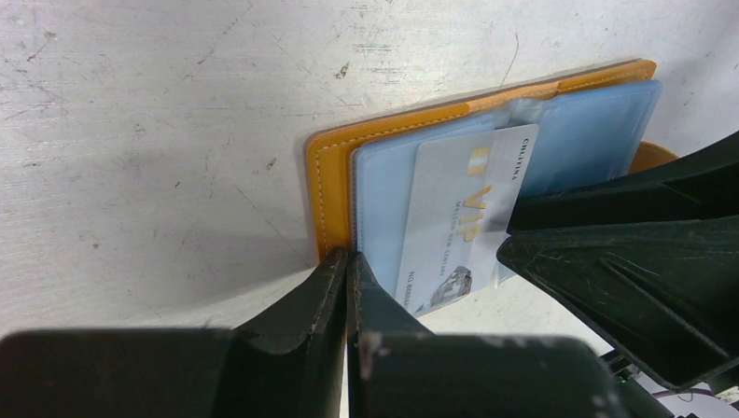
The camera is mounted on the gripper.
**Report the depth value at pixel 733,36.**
20.3cm.

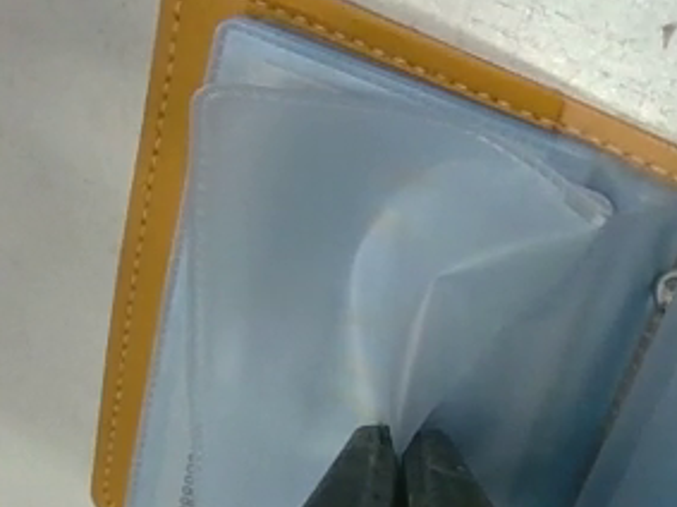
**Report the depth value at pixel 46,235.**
18.5cm.

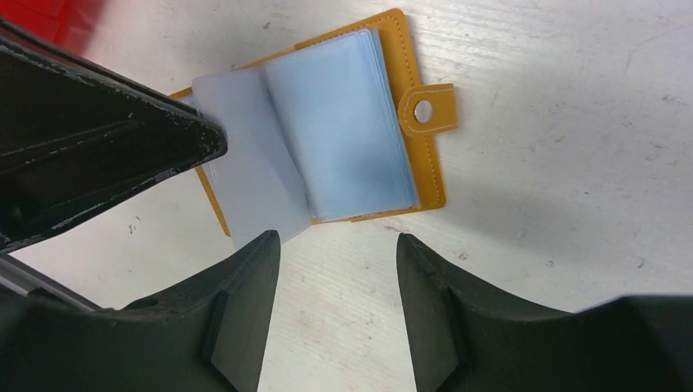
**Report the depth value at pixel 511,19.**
16.0cm.

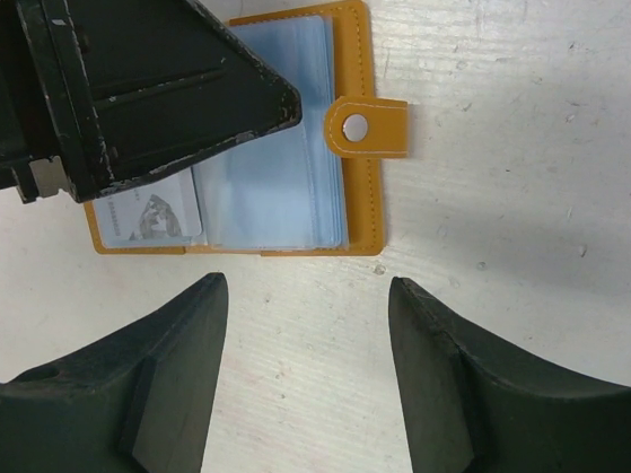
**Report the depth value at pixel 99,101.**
13.3cm.

